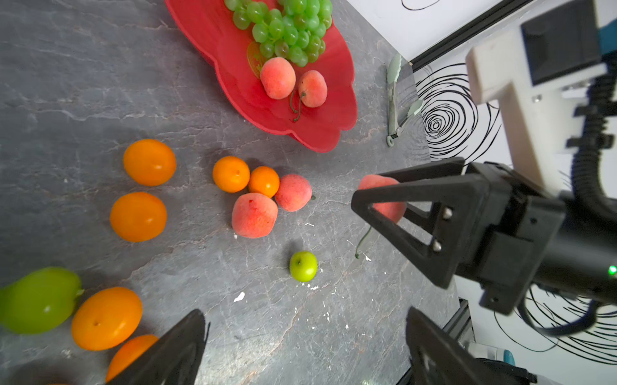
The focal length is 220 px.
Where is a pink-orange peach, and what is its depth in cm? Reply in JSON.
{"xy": [277, 75], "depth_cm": 24.3}
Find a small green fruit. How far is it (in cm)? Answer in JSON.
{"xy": [303, 263], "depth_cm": 23.3}
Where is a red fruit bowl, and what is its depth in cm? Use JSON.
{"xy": [228, 47], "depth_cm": 24.6}
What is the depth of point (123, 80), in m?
0.176
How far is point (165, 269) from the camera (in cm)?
17.2
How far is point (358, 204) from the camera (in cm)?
16.7
